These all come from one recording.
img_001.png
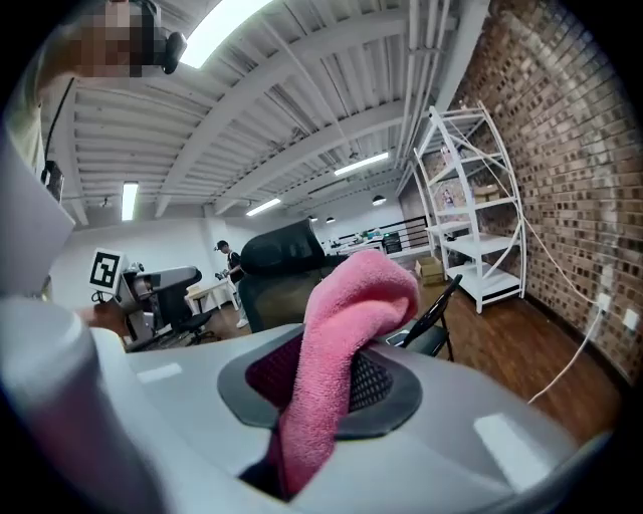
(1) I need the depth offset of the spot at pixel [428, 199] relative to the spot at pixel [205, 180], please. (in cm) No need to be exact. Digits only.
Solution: 80
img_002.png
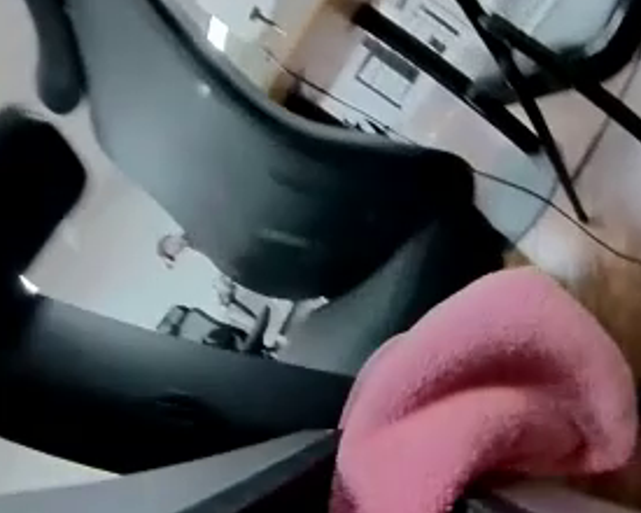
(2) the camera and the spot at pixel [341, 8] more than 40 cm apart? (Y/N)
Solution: Y
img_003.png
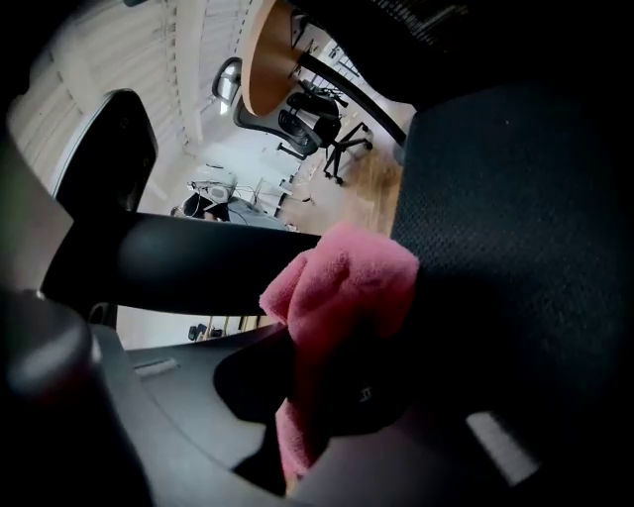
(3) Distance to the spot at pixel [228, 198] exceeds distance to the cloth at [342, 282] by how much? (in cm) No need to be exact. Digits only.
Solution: 118
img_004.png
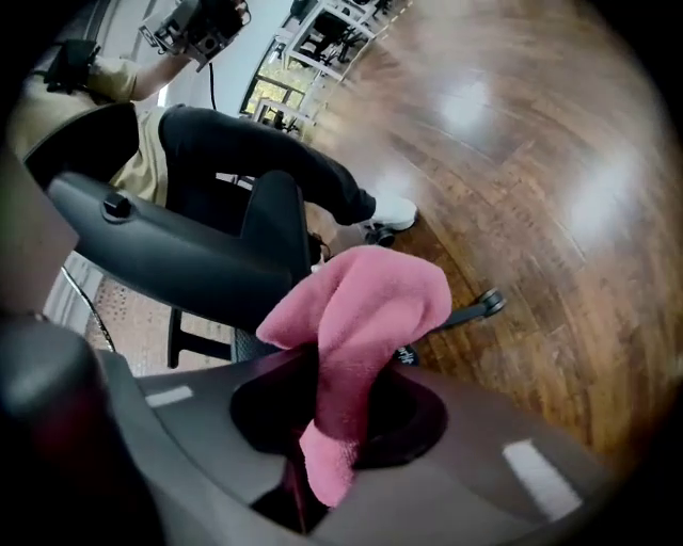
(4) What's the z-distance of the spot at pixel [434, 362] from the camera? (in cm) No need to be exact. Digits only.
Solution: 39
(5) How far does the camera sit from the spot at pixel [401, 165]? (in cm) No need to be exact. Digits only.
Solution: 56
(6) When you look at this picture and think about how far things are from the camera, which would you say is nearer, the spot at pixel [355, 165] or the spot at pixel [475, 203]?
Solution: spot at pixel [475, 203]
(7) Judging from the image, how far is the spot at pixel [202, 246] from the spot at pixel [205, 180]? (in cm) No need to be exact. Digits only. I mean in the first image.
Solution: 180
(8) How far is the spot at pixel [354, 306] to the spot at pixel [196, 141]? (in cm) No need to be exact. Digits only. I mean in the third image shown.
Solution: 465
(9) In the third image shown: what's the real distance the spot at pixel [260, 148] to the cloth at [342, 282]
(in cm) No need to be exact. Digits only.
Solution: 482
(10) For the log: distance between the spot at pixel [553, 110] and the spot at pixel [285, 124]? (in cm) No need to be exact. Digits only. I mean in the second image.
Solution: 119
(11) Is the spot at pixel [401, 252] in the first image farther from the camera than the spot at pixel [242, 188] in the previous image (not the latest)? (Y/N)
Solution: Y
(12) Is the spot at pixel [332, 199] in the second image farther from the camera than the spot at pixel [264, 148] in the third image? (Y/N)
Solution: N
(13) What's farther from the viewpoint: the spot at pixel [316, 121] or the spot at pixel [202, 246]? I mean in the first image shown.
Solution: spot at pixel [202, 246]
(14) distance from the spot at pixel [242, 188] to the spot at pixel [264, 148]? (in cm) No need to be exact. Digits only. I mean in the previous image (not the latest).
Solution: 132
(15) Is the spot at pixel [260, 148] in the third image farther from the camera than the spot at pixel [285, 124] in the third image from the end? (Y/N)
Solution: Y
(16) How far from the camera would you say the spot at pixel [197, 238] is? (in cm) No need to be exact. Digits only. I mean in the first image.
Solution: 333
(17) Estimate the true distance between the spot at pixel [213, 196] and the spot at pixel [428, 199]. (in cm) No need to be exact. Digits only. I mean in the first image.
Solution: 561
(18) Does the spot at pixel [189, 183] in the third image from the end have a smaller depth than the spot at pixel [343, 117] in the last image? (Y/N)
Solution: Y
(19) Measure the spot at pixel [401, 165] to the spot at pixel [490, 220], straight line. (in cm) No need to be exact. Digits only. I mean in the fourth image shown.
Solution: 40
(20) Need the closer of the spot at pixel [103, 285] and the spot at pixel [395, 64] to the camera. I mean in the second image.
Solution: spot at pixel [103, 285]
